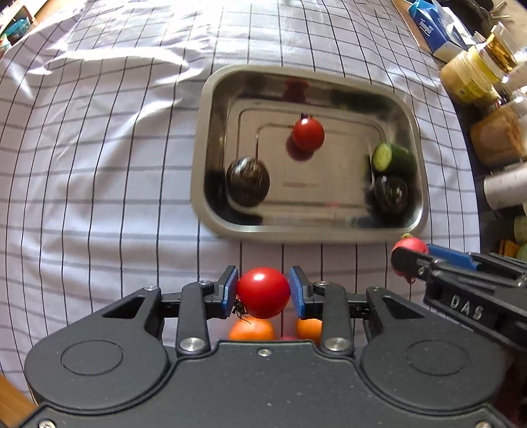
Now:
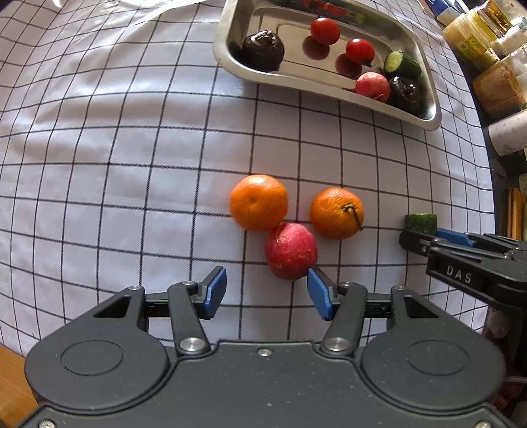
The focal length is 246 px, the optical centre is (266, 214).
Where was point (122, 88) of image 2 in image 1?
[115, 229]
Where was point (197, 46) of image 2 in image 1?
[176, 175]
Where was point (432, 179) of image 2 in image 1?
hidden
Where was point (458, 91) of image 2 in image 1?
[454, 153]
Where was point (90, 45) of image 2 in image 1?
[72, 165]
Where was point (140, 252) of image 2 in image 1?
hidden
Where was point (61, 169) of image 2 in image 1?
[81, 302]
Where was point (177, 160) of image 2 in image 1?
hidden
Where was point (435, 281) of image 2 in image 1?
hidden
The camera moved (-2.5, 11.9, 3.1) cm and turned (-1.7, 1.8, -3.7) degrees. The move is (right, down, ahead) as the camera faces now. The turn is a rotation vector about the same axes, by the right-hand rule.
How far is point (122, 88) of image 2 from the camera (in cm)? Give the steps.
Same point in image 1: (115, 229)
Lens distortion: too large to triangulate
Depth by eye: about 18.3 cm
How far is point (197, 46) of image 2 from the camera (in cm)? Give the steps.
Same point in image 1: (176, 175)
Lens distortion: too large to triangulate
Depth by eye: about 20.1 cm
